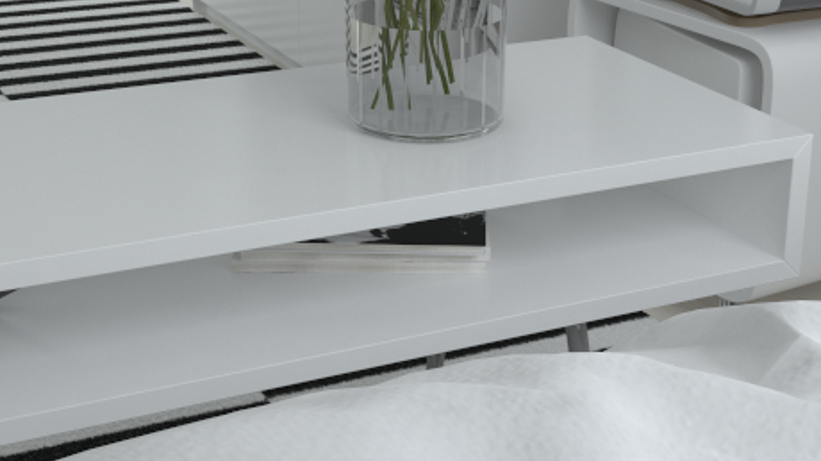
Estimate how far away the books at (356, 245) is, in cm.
169.4
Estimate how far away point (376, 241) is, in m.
1.677
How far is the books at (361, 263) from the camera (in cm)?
170.0
